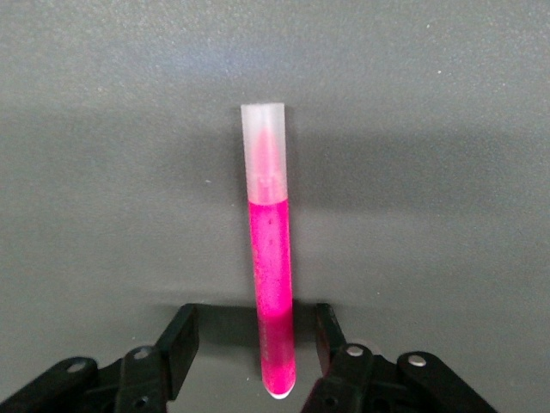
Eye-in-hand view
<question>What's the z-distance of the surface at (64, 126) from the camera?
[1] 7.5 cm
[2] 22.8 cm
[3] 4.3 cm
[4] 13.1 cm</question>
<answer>[4]</answer>
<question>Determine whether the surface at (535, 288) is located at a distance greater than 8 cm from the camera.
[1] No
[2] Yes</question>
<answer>[2]</answer>
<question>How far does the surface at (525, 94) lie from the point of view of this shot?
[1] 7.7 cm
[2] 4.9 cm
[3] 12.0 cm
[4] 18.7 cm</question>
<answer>[3]</answer>
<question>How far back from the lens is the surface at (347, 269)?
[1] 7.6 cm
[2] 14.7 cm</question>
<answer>[2]</answer>
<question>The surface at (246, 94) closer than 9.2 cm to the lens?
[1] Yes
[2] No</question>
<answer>[2]</answer>
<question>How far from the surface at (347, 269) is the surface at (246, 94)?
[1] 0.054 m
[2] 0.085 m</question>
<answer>[2]</answer>
